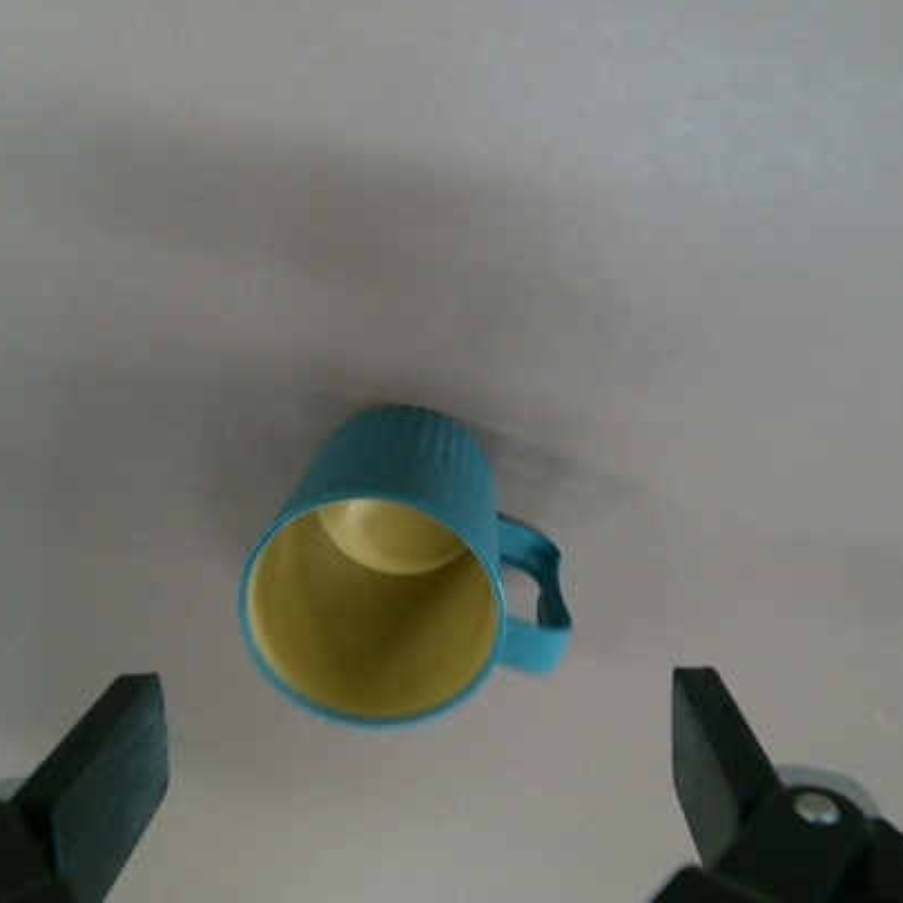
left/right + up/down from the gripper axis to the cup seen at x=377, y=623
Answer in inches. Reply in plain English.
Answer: The alignment correction needed for the cup seen at x=377, y=623 in the gripper frame is 1.0 inches left and 2.1 inches down.
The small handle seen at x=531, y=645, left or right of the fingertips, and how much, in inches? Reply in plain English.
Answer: The TCP must translate sideways to align with the small handle seen at x=531, y=645, by 1.2 inches right.
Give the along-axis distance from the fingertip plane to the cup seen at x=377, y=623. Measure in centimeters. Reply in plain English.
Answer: Along the tool axis, the cup seen at x=377, y=623 sits beyond the tool tip by 15.4 centimeters.
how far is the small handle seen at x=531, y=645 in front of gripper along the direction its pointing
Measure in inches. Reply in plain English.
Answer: Looking down the gripper's axis, the fingertips are behind the small handle seen at x=531, y=645 by 4.3 inches.
